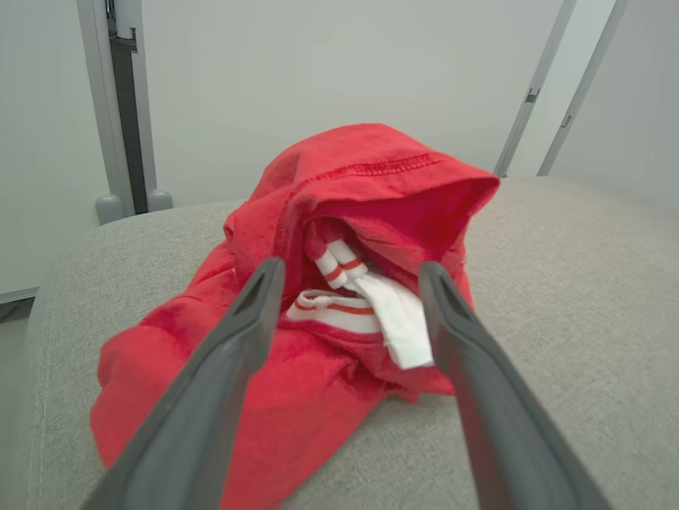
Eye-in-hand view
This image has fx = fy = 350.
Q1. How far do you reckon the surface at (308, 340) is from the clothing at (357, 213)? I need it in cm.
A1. Going straight from the surface at (308, 340) to the clothing at (357, 213) covers 7 centimetres.

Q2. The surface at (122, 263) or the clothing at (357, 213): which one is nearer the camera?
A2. Comparing the surface at (122, 263) with the clothing at (357, 213), the nearer to the camera is the clothing at (357, 213).

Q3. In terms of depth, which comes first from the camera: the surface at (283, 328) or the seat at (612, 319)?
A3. From the camera's viewpoint, the closer of the surface at (283, 328) and the seat at (612, 319) is the surface at (283, 328).

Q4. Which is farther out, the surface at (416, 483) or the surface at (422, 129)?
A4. Given the surface at (416, 483) and the surface at (422, 129), the farther one from the lens is the surface at (422, 129).

